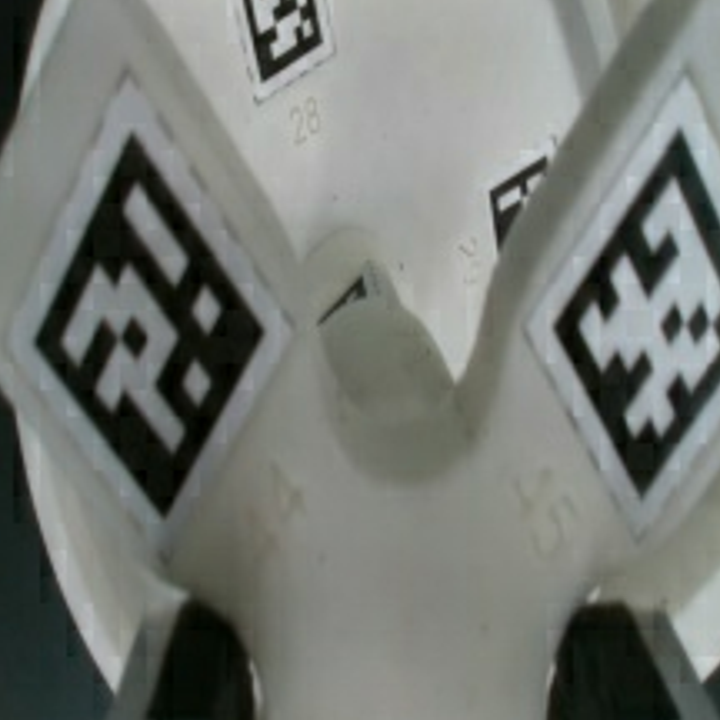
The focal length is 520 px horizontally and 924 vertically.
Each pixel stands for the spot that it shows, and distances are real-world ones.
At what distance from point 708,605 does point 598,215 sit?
0.536 ft

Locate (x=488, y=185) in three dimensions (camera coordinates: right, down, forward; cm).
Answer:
(4.0, -3.1, 16.4)

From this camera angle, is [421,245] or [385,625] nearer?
[385,625]

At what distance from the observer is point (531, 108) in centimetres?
16.4

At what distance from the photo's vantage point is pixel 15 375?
6.2cm

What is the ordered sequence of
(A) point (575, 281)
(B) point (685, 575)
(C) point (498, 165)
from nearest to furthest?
(A) point (575, 281)
(C) point (498, 165)
(B) point (685, 575)

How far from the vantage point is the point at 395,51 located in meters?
0.160

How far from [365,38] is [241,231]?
10.7cm

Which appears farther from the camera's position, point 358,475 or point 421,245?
point 421,245

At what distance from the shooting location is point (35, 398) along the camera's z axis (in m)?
0.063

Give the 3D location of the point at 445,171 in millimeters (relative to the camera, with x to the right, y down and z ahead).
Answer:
(26, -33, 163)

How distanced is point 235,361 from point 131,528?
19 mm

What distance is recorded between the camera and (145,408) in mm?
64

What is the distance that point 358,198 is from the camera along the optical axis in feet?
0.532

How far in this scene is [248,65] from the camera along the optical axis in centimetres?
15.3

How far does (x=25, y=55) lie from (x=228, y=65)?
0.200 feet

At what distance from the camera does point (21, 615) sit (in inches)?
7.32

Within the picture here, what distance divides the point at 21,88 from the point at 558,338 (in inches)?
6.40

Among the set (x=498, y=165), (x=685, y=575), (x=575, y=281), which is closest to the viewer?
(x=575, y=281)

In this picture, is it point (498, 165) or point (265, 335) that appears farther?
point (498, 165)

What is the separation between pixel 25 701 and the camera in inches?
7.53

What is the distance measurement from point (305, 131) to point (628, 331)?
0.368ft

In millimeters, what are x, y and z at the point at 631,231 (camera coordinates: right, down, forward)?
(31, -8, 61)
